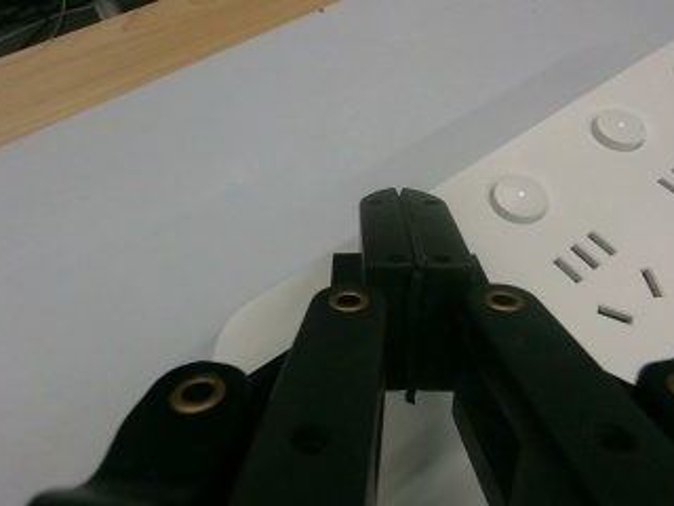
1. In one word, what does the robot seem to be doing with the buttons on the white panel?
Pressing
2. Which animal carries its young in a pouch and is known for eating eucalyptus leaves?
The koala
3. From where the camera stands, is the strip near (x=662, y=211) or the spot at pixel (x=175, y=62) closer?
I'd say the strip near (x=662, y=211).
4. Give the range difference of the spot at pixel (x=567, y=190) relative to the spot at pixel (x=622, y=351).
24 mm, approximately.
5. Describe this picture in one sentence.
A closed black gripper is held over a white power strip with round buttons and socket slots, lying on a pale surface with a wooden edge behind it.
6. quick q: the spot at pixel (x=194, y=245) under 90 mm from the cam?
no
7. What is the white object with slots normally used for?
Plugging in electrical devices
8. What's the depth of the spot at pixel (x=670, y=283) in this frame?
The depth is 103 mm.
